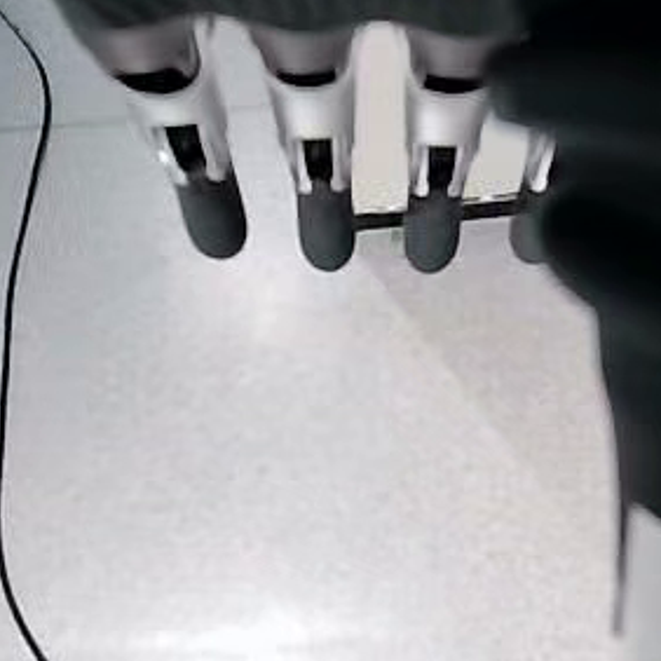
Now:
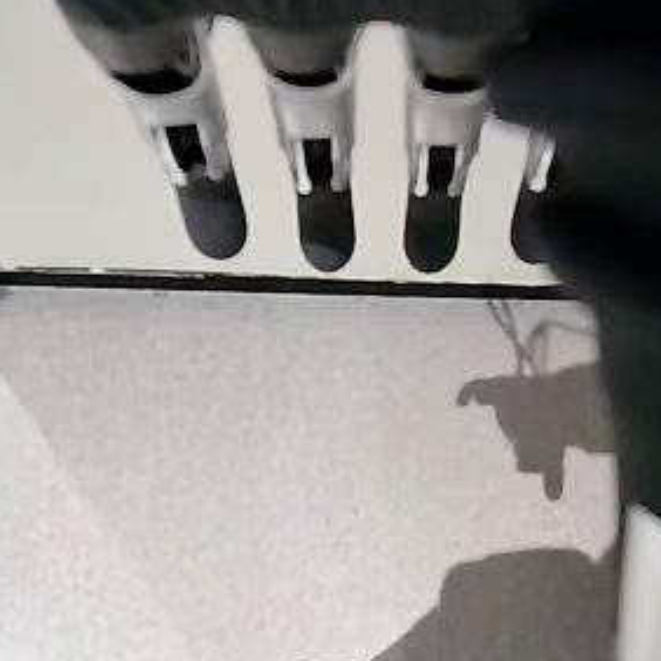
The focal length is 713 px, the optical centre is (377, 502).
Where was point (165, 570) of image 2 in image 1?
[587, 496]
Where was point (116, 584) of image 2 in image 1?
[539, 511]
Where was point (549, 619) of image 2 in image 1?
out of view
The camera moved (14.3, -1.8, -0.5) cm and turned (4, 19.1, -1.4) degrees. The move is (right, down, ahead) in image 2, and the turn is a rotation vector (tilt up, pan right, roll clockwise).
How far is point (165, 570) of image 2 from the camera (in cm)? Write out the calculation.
Match in image 1: (587, 496)
Lens distortion: small
Corrected for the turn = (587, 496) rotated by (-4, -19.1, 1.4) degrees = (343, 548)
Disparity in x = 343 - 165 = 178 px
Pixels from centre = 343 - 377 = -34 px
Depth = (focal length * move right - pixels from centre * move ahead) / disparity = (713 * 14.3 - (-34) * (-0.5)) / 178 = (10195.9 - 17) / 178 = 10178.9 / 178 = 57.2 cm
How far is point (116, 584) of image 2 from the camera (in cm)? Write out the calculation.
Match in image 1: (539, 511)
Lens distortion: small
Corrected for the turn = (539, 511) rotated by (-4, -19.1, 1.4) degrees = (297, 562)
Disparity in x = 297 - 116 = 181 px
Pixels from centre = 297 - 377 = -80 px
Depth = (focal length * move right - pixels from centre * move ahead) / disparity = (713 * 14.3 - (-80) * (-0.5)) / 181 = (10195.9 - 40) / 181 = 10155.9 / 181 = 56.1 cm
